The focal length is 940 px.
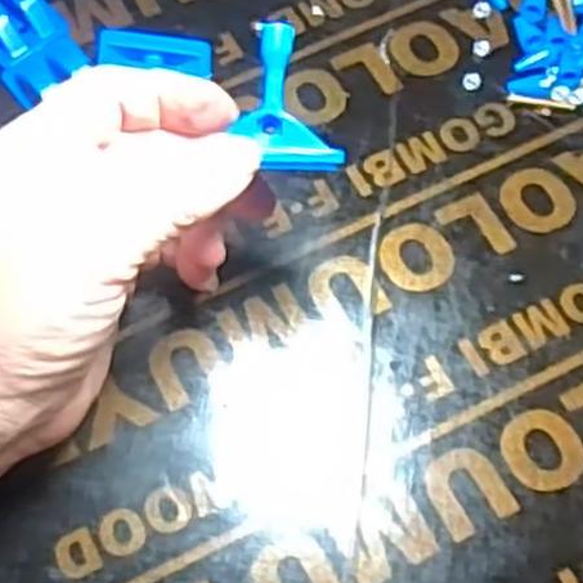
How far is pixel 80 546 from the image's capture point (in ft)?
1.002

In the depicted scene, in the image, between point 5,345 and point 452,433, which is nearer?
point 5,345

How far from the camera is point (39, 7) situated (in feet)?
1.292

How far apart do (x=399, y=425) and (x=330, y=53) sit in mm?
161

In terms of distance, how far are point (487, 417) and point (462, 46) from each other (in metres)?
0.161

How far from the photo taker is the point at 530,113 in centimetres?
38.9

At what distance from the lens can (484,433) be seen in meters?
0.332

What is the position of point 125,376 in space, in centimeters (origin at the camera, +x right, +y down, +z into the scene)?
(-5.9, 3.0, 33.0)

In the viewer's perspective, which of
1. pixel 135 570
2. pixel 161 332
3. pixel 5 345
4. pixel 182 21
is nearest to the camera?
pixel 5 345

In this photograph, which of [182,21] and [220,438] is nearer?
[220,438]

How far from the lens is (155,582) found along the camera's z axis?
0.304 metres

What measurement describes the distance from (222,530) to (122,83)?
5.89 inches

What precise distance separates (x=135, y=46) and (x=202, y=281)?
12.0 cm

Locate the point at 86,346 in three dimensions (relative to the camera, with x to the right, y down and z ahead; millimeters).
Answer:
(-56, 15, 253)

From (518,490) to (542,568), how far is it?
0.084 feet

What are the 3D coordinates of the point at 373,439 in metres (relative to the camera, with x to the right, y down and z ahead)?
(0.028, 0.051, 0.328)

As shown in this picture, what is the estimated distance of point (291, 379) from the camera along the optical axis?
13.23 inches

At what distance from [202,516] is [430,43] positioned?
8.64 inches

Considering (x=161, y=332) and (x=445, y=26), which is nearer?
(x=161, y=332)

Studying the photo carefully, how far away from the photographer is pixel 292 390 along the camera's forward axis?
1.098 feet

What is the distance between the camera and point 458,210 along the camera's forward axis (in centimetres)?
36.8

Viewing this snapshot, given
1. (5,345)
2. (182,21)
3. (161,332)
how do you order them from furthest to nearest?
1. (182,21)
2. (161,332)
3. (5,345)

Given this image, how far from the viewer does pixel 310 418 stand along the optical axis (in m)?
0.331
